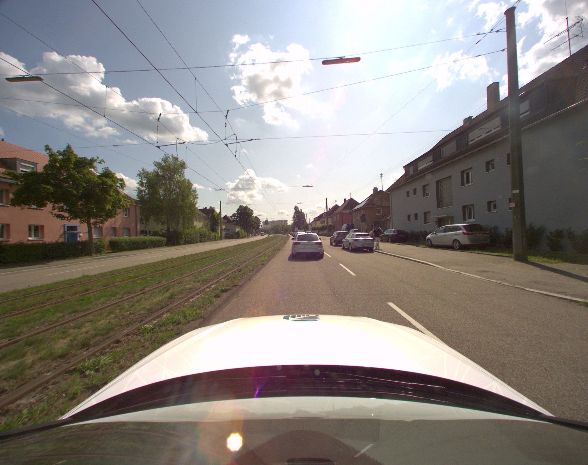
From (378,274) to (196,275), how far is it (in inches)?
252

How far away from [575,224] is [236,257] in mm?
17236

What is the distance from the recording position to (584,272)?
6.81 m

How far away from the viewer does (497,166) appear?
14.5m

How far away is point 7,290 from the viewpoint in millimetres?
7213

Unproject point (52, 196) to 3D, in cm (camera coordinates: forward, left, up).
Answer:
(1647, 1843, 255)

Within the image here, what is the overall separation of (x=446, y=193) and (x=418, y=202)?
4.00m

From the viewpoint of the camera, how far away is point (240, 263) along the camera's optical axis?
10592 millimetres

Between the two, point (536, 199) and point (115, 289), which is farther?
point (536, 199)

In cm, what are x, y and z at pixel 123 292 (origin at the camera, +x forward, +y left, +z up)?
(559, 444, -154)

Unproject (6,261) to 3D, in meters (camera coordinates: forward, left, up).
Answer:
(15.03, 19.94, -2.03)

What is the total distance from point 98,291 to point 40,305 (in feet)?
3.39

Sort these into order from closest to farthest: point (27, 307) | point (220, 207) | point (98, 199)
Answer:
1. point (27, 307)
2. point (98, 199)
3. point (220, 207)

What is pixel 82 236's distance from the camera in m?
24.6

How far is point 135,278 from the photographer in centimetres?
782

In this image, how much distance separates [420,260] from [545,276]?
421 cm

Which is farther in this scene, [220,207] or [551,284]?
[220,207]

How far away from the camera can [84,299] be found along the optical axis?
514 cm

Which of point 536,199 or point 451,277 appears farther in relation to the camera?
point 536,199

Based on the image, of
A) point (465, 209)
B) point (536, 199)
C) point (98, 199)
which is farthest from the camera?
point (98, 199)

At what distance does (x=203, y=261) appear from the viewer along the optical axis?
38.4 ft

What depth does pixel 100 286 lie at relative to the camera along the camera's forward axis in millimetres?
6579

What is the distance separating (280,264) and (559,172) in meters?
14.7
